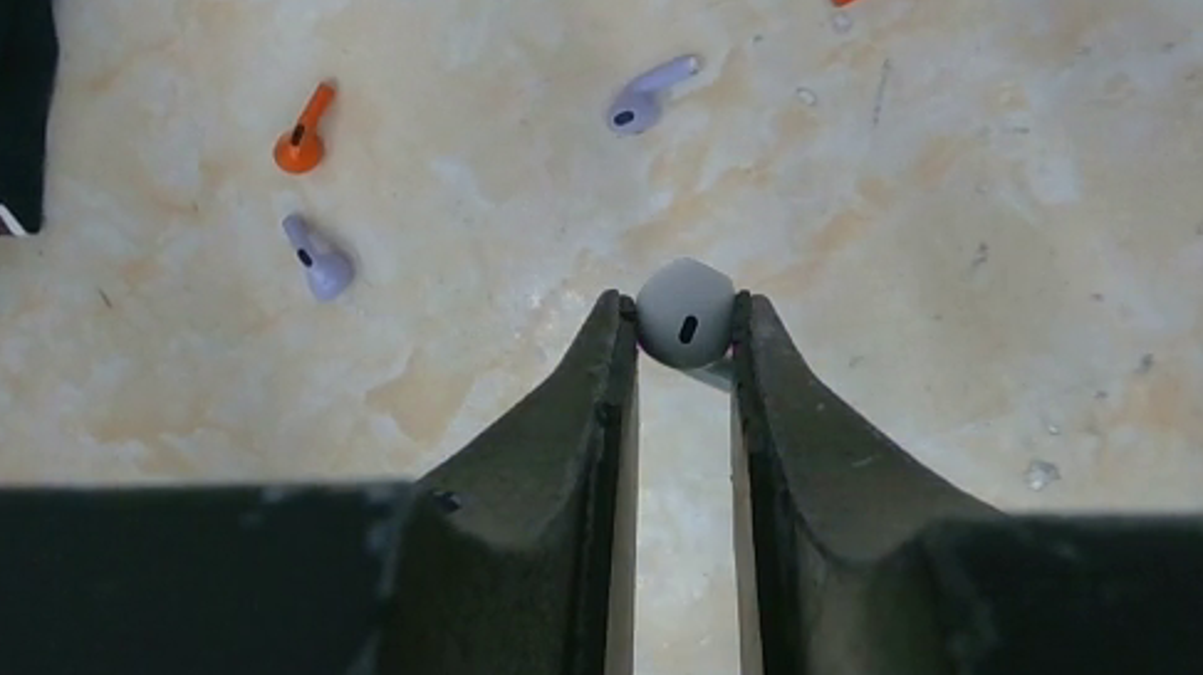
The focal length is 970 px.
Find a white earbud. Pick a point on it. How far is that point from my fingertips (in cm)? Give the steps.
Where the fingertips would meet: pixel (692, 321), depth ~ 14.9 cm
White earbud: pixel (684, 307), depth ~ 13.9 cm
Ahead = object depth - fingertip depth = 13.9 - 14.9 = -1.0 cm
Right of the fingertips ~ -0.1 cm
Down from the fingertips ~ -0.3 cm
Straight-line distance = sqrt(ahead**2 + right**2 + down**2) = sqrt((-1.0)**2 + (-0.1)**2 + (-0.3)**2) = 1.0 cm
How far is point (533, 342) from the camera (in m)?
0.317
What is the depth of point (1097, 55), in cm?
26.6
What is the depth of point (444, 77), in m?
0.318
